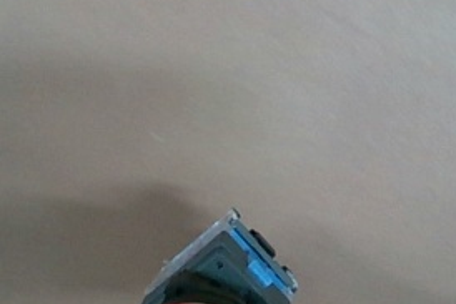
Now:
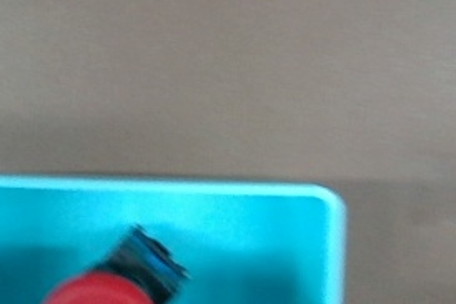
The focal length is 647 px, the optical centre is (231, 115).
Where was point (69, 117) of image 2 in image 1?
out of view
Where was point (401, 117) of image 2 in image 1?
out of view
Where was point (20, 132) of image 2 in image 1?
out of view
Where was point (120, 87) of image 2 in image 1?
out of view
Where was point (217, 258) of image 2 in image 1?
out of view
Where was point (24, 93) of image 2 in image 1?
out of view
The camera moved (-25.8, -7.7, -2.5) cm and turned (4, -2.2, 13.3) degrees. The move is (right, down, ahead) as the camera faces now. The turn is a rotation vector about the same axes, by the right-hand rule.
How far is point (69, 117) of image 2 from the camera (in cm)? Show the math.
Match in image 1: out of view, so can't triangulate
Depth ≈ 26.8 cm
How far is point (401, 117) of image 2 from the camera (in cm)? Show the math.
Match in image 1: out of view, so can't triangulate
Depth ≈ 26.8 cm
